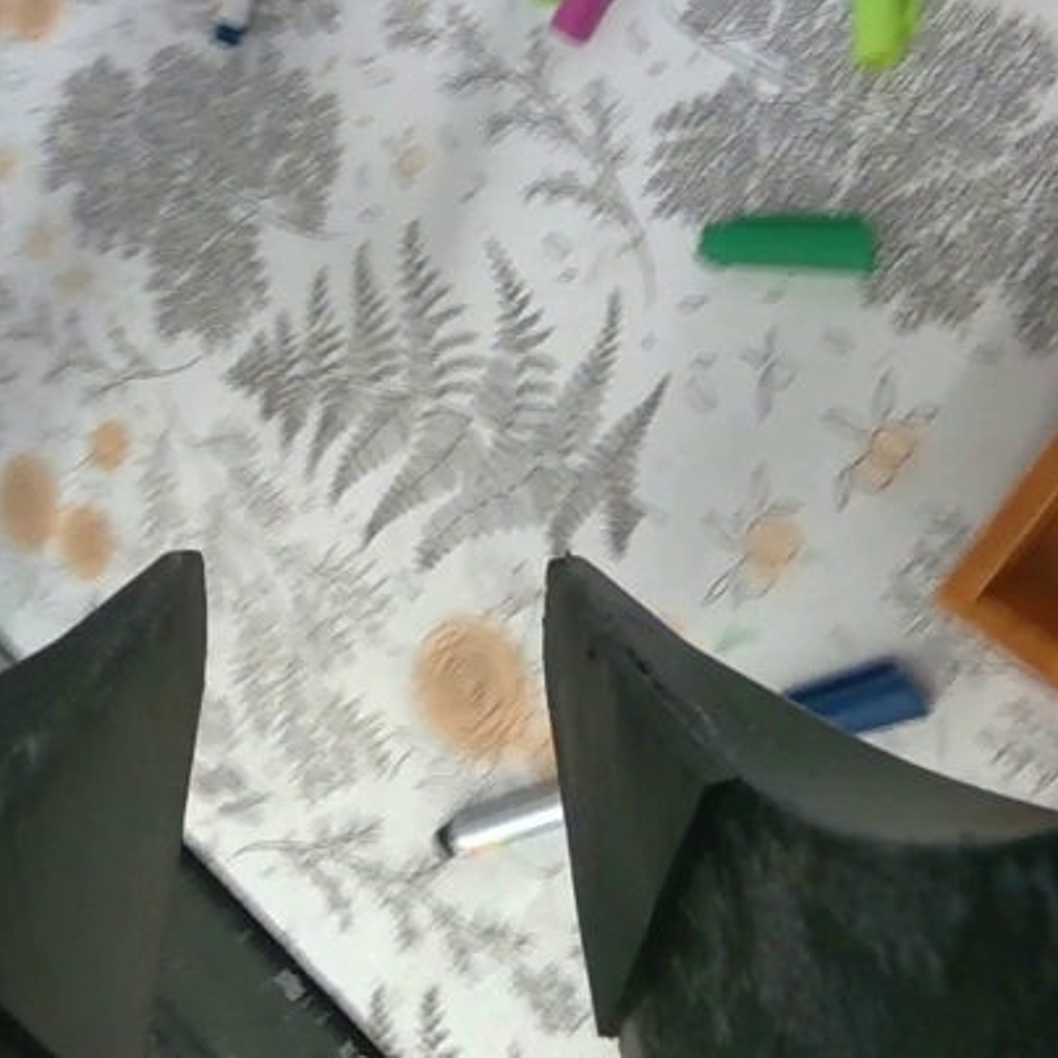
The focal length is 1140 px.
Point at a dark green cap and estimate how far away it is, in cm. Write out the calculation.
Location: (786, 244)
Edge pixels: (700, 243), (875, 243)
Size in pixels = 875 - 700 = 175 px
Real size ≈ 4.1 cm
Depth = focal length * real size / size in pixels = 1140 * 4.1 / 175 = 26.7 cm
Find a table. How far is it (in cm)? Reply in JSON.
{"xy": [438, 404], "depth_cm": 34.2}
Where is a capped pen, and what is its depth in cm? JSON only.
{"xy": [504, 818], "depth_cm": 31.4}
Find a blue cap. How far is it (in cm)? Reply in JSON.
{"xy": [860, 695], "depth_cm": 26.0}
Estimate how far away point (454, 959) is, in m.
0.332
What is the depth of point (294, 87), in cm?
37.9
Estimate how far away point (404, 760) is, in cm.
34.5
